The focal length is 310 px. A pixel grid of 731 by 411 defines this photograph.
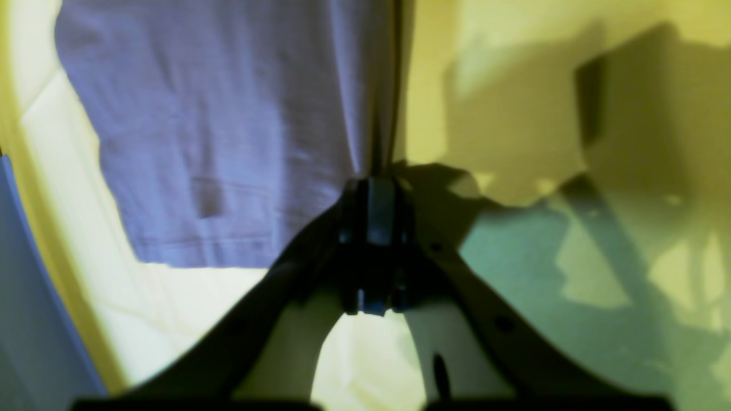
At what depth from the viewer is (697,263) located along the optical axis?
0.088m

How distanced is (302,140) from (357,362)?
126 millimetres

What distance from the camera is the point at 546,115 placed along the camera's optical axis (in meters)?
0.092

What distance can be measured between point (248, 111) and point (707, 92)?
0.160 m

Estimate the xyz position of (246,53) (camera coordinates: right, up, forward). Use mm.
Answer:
(-55, 68, 136)

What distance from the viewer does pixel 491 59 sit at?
93 millimetres

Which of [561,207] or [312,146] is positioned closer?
[561,207]

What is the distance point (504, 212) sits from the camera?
109 millimetres

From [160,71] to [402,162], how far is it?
0.147m

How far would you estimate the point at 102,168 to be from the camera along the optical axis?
0.802ft

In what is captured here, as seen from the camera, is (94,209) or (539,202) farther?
(94,209)

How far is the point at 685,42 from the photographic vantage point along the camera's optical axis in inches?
2.85

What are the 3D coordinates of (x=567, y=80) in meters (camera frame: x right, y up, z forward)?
(0.055, 0.036, 0.086)

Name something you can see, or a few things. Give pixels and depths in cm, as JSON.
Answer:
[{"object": "shirt", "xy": [228, 132], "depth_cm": 16.0}]

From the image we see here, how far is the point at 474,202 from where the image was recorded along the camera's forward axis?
0.371 ft

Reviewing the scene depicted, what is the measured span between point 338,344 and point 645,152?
163 millimetres

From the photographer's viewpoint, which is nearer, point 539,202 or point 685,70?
point 685,70

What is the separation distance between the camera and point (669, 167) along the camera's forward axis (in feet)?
0.272
